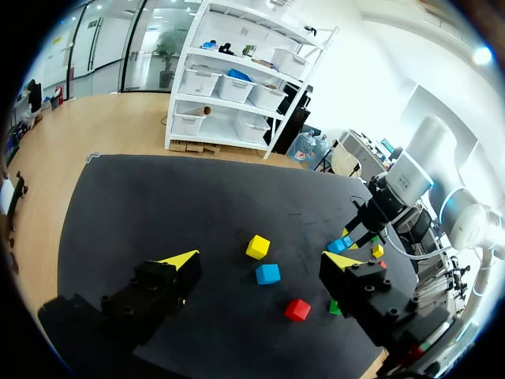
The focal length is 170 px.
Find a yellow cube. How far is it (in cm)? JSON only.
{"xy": [256, 250], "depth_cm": 27.1}
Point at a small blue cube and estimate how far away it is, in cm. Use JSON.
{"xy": [267, 272], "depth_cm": 25.0}
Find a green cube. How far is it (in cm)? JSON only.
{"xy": [335, 311], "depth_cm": 24.7}
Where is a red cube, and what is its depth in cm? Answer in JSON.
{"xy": [297, 311], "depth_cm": 21.7}
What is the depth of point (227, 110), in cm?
176.8
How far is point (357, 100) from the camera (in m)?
2.297
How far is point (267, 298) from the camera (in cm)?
24.7
